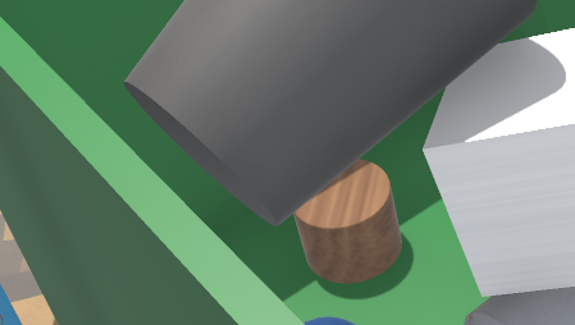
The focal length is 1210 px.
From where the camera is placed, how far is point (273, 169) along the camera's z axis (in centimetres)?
31.9

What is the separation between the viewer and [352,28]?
0.31 m

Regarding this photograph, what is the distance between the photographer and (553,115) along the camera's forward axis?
319 millimetres

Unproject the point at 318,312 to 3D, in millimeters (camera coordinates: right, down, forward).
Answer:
(13, 64, 514)

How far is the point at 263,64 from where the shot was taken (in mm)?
313

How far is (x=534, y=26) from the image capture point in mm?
563

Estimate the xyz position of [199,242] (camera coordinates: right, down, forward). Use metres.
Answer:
(-0.018, 0.016, 0.242)

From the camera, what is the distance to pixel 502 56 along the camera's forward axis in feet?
1.18

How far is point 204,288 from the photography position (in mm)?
232

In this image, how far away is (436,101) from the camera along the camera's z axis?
0.60 metres

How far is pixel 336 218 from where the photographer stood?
1.655 feet
